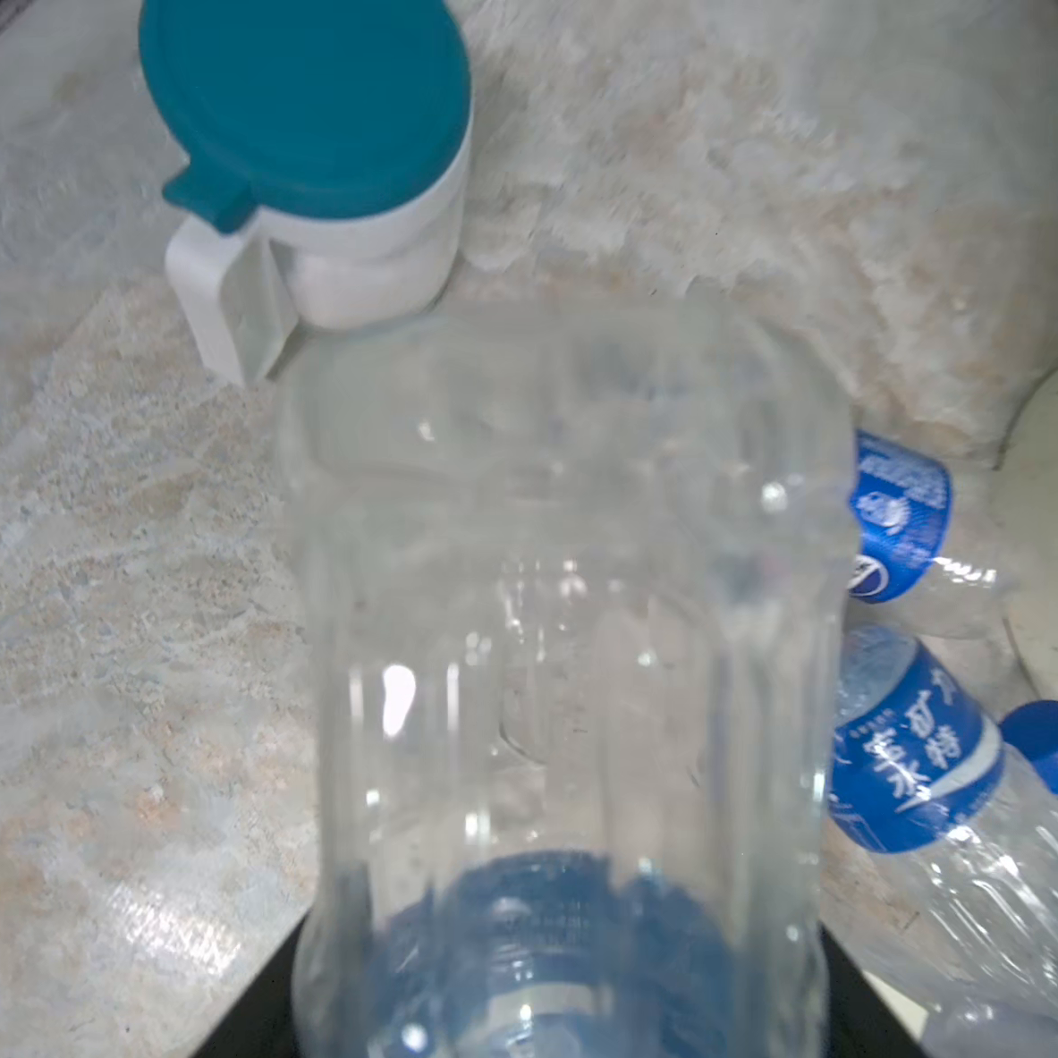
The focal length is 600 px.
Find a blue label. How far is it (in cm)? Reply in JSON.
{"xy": [899, 501], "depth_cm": 20.6}
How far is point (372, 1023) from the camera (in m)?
0.064
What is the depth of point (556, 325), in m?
0.252
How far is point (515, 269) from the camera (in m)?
0.253
